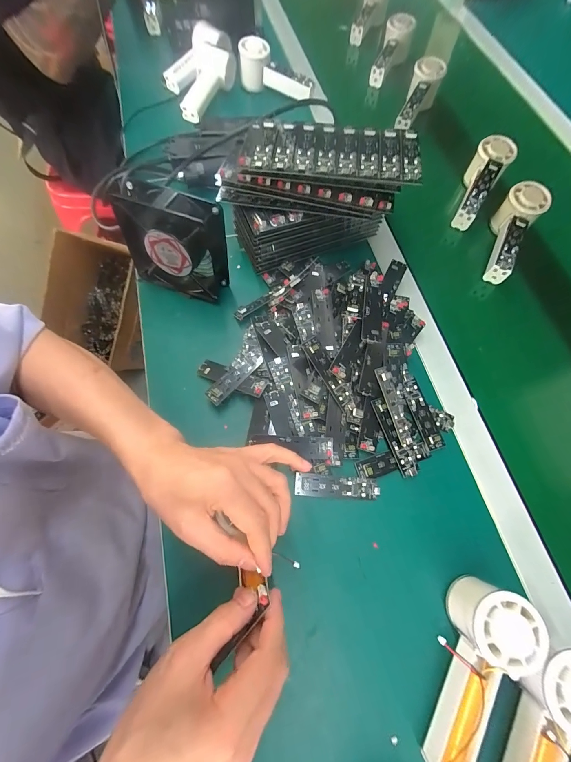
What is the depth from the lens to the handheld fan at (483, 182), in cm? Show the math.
Edge pixels: (509, 138), (450, 227)
Real span parallel to the image plane ≈ 17.1 cm
Span in the image = √((509 - 450)² + (227 - 138)²) = 107 px
Focal length ≈ 320 px
Distance = focal length × real span / span in the image = 320 × 17.1 / 107 = 51.1 cm
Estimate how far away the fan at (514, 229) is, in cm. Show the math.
Edge pixels: (539, 183), (483, 281)
Real span parallel to the image plane ≈ 16.9 cm
Span in the image = √((539 - 483)² + (281 - 183)²) = 113 px
Distance = focal length × real span / span in the image = 320 × 16.9 / 113 = 47.9 cm
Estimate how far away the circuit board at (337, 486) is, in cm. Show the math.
Edge pixels: (294, 484), (380, 490)
Real span parallel to the image plane ≈ 9.4 cm
Span in the image = √((380 - 294)² + (490 - 484)²) = 86 px
Distance = focal length × real span / span in the image = 320 × 9.4 / 86 = 35.0 cm
